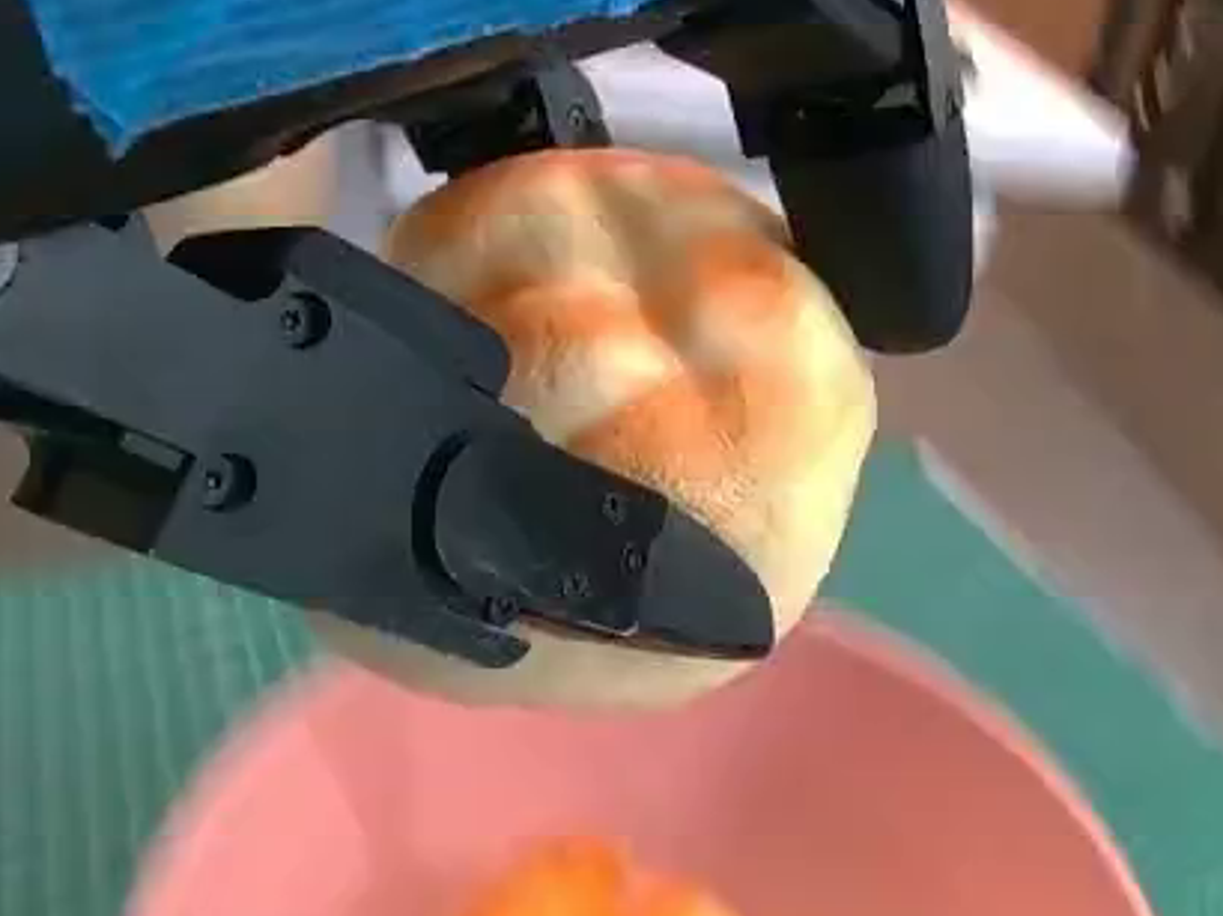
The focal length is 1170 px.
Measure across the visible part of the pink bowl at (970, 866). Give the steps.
Physical size ≈ 19.6 cm
Edges: (174, 820), (1096, 820)
Apparent size = 1096 - 174 = 922 px
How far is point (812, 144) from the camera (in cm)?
15.3
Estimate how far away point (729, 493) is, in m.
0.14
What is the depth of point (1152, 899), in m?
0.37
